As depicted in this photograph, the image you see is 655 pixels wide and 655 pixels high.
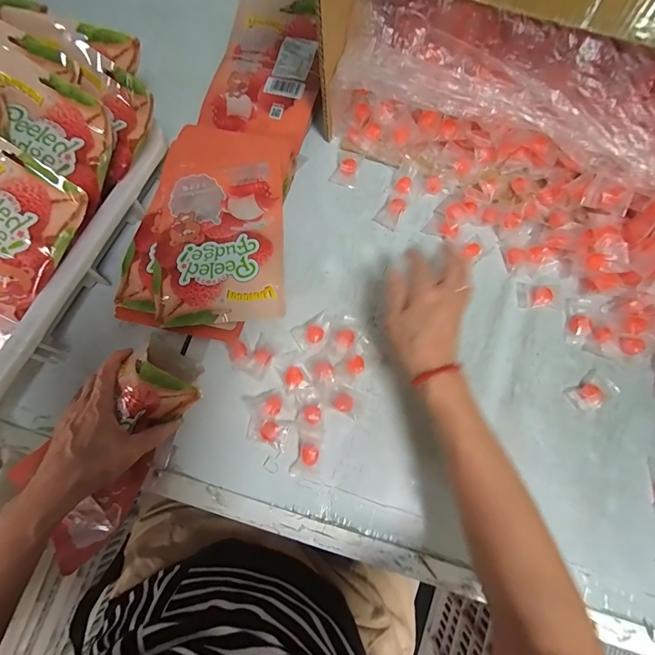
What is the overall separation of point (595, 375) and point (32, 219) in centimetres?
62.3

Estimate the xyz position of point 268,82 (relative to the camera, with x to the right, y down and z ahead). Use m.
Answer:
(-0.081, -0.339, 0.477)

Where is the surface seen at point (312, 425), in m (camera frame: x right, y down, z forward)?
(-0.016, 0.108, 0.382)

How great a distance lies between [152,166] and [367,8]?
29.5 cm

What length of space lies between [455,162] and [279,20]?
33.3 centimetres

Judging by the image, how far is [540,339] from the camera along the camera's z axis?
0.416 metres

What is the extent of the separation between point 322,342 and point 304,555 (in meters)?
0.282

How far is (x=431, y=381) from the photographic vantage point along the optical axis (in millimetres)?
312

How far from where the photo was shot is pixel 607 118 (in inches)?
13.56

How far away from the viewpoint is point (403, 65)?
1.207 feet

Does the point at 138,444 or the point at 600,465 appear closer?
the point at 138,444

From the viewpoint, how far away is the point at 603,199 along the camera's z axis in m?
0.406

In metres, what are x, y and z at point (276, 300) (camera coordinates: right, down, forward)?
(-0.059, -0.031, 0.400)

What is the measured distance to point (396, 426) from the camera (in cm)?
39.2

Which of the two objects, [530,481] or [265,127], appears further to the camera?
[265,127]

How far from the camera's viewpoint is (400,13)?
1.175 feet

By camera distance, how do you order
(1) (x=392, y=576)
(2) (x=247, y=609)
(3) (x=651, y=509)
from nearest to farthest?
(2) (x=247, y=609)
(3) (x=651, y=509)
(1) (x=392, y=576)

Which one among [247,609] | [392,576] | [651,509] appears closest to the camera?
[247,609]

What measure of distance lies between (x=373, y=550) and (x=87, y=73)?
2.041ft

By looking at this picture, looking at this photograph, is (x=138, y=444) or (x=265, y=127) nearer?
(x=138, y=444)

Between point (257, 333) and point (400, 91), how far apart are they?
0.310 m

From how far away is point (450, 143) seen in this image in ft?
1.501

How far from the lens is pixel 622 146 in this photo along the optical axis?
35.0cm
